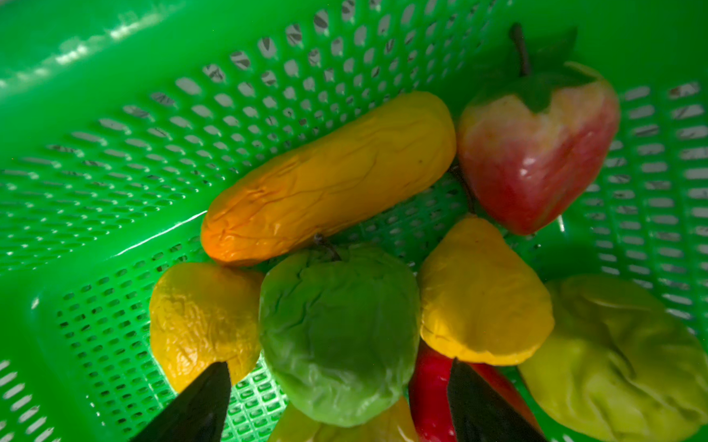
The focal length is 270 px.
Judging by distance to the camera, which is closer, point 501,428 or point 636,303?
point 501,428

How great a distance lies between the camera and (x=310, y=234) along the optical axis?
0.382 feet

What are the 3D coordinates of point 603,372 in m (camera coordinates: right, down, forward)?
(0.099, 0.056, 0.113)

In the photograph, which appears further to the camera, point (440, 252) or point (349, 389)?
point (440, 252)

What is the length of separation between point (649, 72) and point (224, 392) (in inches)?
7.25

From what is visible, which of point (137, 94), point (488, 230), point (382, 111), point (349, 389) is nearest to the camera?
point (137, 94)

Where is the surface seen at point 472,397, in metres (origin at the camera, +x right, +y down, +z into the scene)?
(0.034, 0.048, 0.080)

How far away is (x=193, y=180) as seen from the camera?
11.8 centimetres

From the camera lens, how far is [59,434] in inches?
5.72

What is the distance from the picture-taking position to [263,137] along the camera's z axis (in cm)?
10.7

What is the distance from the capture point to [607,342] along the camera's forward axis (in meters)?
0.116

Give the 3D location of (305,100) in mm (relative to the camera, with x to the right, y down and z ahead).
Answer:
(-18, -40, 97)

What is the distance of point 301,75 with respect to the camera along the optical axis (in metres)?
0.083

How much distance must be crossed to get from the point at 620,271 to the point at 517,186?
0.084m

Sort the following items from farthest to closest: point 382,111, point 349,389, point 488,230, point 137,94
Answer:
point 488,230
point 382,111
point 349,389
point 137,94

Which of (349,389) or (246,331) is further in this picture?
(246,331)

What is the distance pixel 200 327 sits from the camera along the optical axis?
0.104 meters

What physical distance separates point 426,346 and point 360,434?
0.054 m

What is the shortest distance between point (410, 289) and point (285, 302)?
0.158 feet

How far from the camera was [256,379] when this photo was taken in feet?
0.533

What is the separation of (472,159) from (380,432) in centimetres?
11.8

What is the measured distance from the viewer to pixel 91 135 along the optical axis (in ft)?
0.220

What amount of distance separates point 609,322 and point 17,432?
292 millimetres
